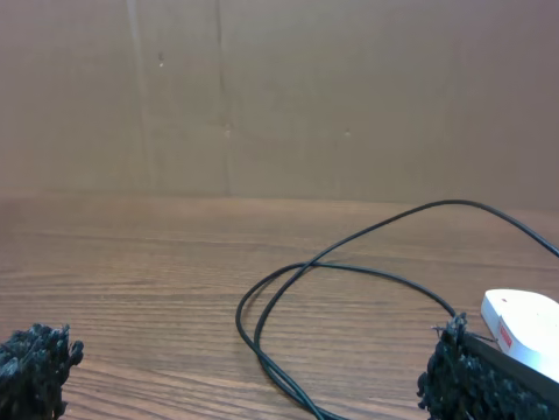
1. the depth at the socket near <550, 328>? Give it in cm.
I'd say 28.5 centimeters.
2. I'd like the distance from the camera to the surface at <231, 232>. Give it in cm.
53.6 centimeters or so.
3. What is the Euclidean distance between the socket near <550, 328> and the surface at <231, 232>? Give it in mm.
Roughly 369 millimeters.
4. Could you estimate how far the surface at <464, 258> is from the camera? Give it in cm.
47.1 centimeters.
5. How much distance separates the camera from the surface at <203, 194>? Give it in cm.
I'd estimate 66.4 centimeters.
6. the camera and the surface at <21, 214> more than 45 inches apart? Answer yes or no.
No
